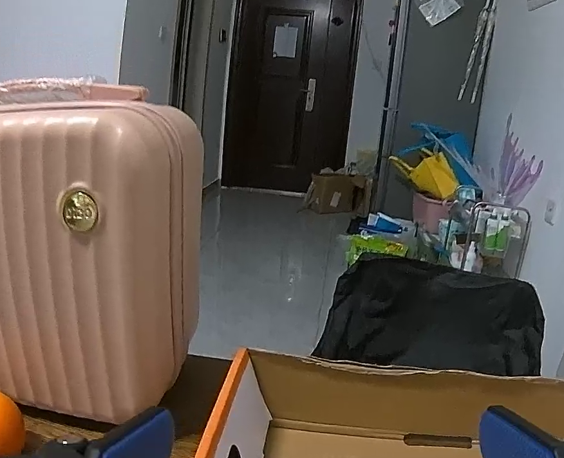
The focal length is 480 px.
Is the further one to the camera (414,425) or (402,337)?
(402,337)

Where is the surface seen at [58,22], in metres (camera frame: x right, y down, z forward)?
(-1.257, -1.179, 2.313)

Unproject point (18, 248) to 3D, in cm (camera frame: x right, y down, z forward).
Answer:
(-17.8, 0.8, 29.0)

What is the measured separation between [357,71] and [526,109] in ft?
8.700

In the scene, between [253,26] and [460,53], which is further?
[253,26]

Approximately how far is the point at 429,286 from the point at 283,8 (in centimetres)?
391.8

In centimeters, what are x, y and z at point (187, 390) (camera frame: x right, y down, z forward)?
(-8.5, 13.9, 40.1)

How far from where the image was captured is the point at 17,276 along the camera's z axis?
296mm

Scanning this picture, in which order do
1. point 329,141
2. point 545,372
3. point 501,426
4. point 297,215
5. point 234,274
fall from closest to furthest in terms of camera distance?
point 501,426 → point 545,372 → point 234,274 → point 297,215 → point 329,141

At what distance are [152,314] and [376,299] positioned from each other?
2.774ft

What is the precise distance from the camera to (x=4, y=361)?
1.044ft

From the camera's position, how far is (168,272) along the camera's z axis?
333mm

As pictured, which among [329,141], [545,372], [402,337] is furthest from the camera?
[329,141]

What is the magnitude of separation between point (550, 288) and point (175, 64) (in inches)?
113.71

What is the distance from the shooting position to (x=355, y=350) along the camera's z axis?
104.7 cm

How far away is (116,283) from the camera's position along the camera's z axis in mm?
290

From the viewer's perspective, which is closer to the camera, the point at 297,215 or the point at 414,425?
the point at 414,425

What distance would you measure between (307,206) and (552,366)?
9.945ft

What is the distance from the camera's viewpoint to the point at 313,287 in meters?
2.667

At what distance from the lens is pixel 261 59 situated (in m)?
4.420

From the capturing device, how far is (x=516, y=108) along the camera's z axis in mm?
2030

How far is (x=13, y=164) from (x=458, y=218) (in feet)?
6.327

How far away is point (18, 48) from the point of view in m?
2.367
